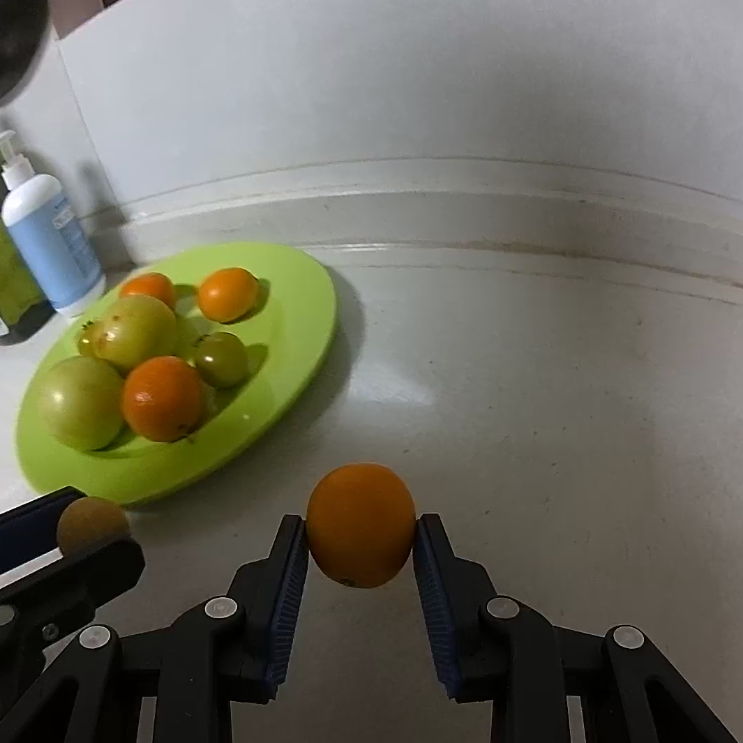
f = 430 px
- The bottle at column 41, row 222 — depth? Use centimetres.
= 25.0
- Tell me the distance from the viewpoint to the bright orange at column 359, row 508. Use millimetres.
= 108
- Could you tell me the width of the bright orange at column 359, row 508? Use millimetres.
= 29
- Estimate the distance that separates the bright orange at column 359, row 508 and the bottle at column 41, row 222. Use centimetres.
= 34.1
